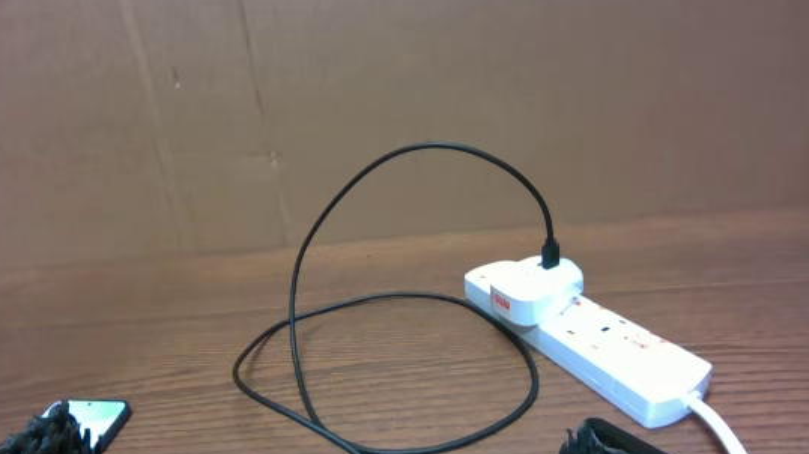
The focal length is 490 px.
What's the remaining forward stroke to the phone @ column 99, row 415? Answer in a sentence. Moving straight along its axis, the tool tip reaches the level of the phone @ column 99, row 415 after 0.226 m.
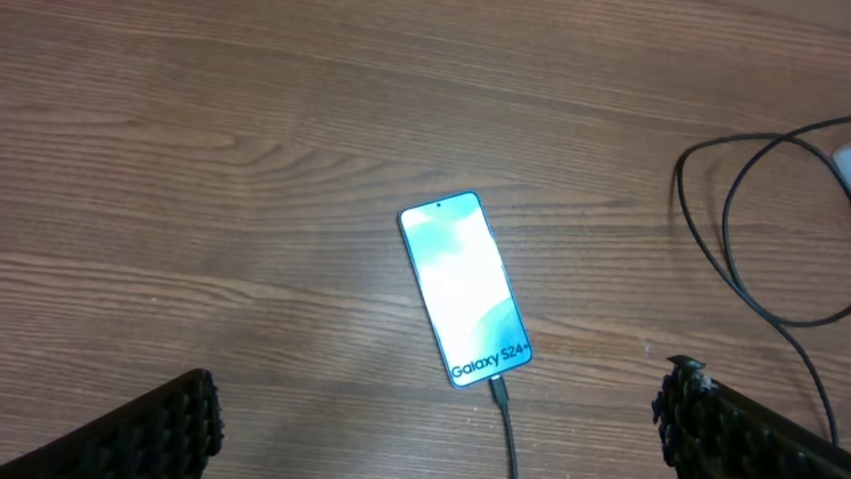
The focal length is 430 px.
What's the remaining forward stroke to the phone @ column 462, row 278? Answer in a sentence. Moving straight along its axis, the tool tip reaches the level of the phone @ column 462, row 278 after 0.250 m.
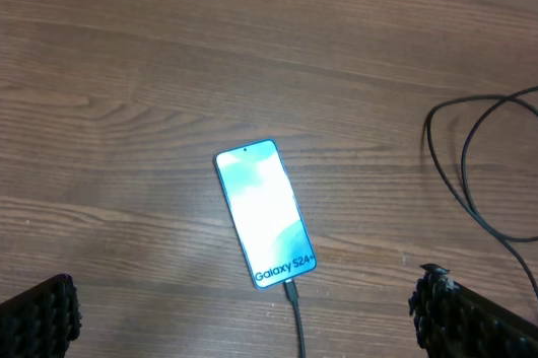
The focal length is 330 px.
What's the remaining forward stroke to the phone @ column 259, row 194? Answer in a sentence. Moving straight along its axis, the tool tip reaches the level of the phone @ column 259, row 194 after 0.257 m.
